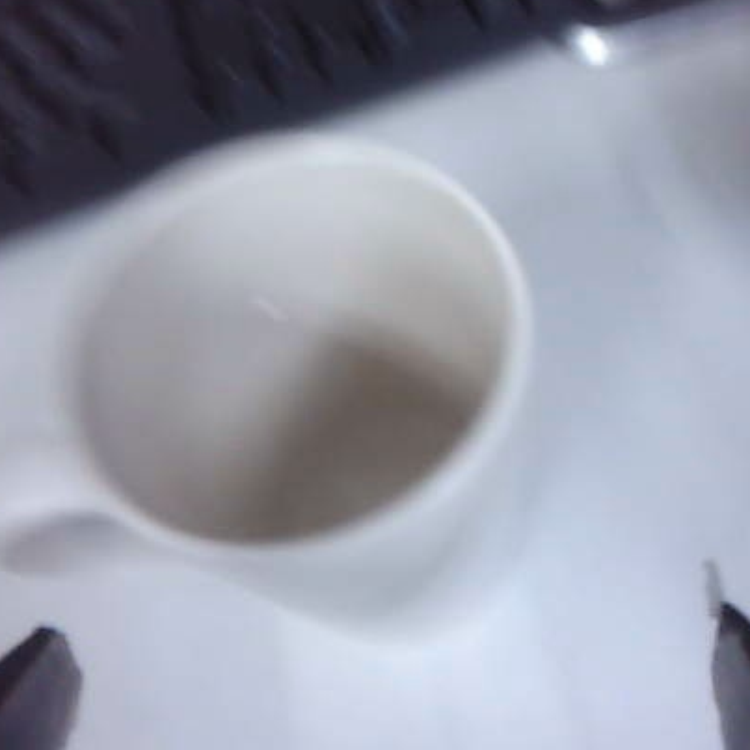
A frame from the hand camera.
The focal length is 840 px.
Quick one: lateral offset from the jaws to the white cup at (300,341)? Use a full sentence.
The lateral offset of the white cup at (300,341) from the gripper fingertips is 1.4 inches to the left.
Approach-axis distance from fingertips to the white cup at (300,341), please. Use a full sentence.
The remaining forward travel before the fingers are even with the white cup at (300,341) is 4.7 inches.
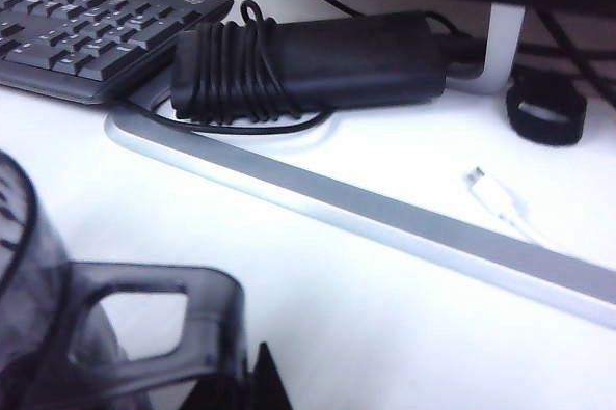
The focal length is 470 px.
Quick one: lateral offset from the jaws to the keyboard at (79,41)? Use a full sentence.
The lateral offset of the keyboard at (79,41) from the gripper fingertips is 4.8 inches to the left.
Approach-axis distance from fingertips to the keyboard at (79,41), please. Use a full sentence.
The remaining forward travel before the fingers are even with the keyboard at (79,41) is 8.7 inches.
